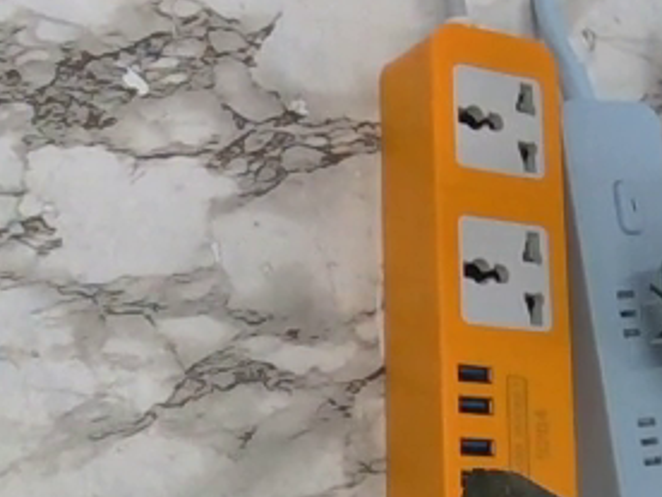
**Pixel 543,234 or pixel 46,404: which one is nearer the camera? Answer in a sentence.**
Pixel 46,404 is nearer.

**I want to know how far pixel 262,142 is from pixel 46,404. Tell me briefly.**
About 110 millimetres.

**What's the depth to pixel 660,404? Answer in a sentence.**
Pixel 660,404 sits about 350 millimetres away.

**Give the depth of pixel 262,142 relative to the camera. Tell me briefly.**
Maybe 336 millimetres.

**Which sits closer to the camera, pixel 128,313 or pixel 603,349, in this frame? Answer in a sentence.**
Pixel 128,313 is in front.

**Please report the distance between the lens and pixel 420,286. Answer in a sentence.**
I'd say 324 millimetres.

